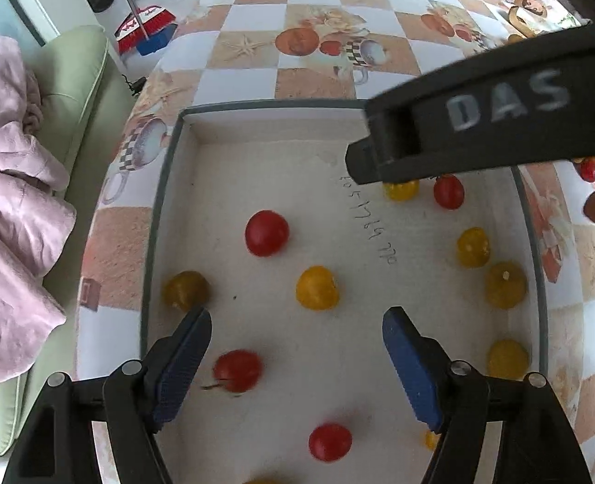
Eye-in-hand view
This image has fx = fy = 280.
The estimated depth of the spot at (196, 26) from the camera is 0.23 metres.
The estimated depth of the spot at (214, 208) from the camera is 0.17 metres.
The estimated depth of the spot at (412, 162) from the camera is 0.05 metres.
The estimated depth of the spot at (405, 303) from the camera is 0.15 metres.
